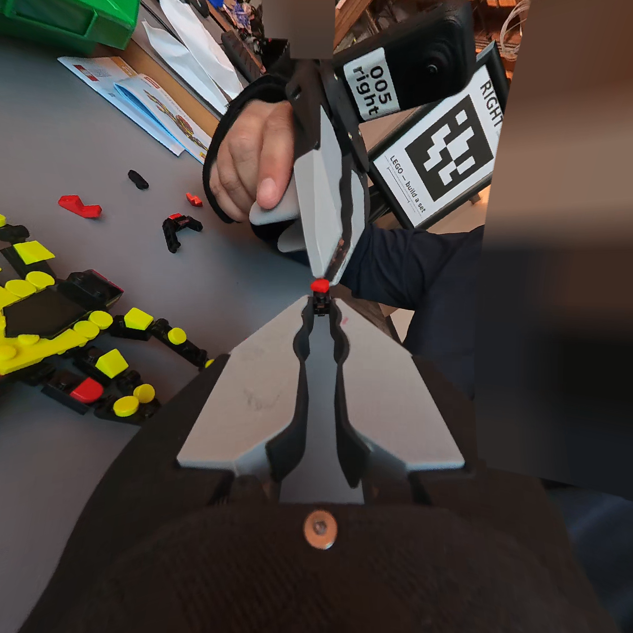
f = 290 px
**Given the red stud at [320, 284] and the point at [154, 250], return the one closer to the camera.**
red stud at [320, 284]

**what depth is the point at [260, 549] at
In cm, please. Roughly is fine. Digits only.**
5

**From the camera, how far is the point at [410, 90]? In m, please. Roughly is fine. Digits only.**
0.20

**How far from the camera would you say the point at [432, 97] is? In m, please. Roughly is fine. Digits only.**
0.20

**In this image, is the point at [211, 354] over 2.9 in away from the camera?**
yep

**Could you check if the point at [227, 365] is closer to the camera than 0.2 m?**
yep

